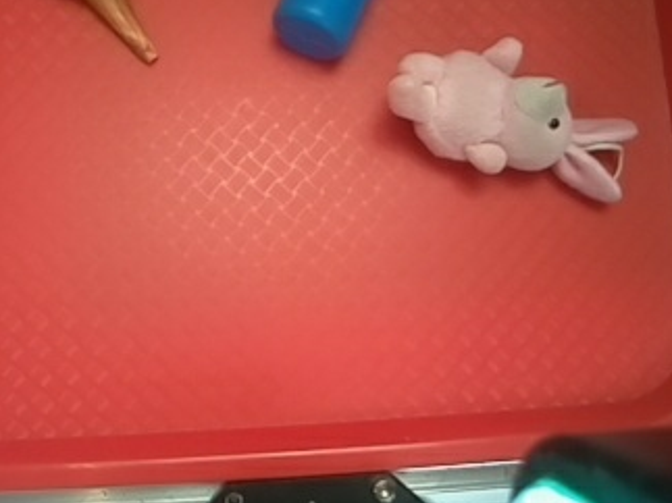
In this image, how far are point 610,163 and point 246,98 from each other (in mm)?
158

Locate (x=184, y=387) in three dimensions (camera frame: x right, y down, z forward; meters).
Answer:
(-0.061, 0.055, 0.273)

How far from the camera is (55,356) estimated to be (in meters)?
0.27

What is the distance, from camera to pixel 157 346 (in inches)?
10.79

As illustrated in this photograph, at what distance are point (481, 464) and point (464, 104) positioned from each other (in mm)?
146

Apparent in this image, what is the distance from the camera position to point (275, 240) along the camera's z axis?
286mm

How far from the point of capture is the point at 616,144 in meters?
0.29

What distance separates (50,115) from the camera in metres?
0.28

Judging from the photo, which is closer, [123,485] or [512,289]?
[123,485]

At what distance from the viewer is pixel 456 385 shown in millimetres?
288

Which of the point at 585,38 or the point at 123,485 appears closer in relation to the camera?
the point at 123,485

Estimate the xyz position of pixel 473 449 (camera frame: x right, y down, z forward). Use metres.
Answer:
(0.055, 0.079, 0.274)

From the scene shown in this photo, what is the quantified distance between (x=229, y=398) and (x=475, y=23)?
0.629 feet

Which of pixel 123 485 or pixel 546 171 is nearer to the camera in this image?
pixel 123 485

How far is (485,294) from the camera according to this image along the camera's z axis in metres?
0.29

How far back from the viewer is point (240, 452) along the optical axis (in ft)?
0.86

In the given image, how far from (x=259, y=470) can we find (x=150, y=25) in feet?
0.63

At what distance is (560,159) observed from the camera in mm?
290

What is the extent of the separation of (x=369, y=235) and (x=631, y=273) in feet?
0.38

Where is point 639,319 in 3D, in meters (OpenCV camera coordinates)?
(0.130, 0.029, 0.302)

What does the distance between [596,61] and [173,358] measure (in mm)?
223
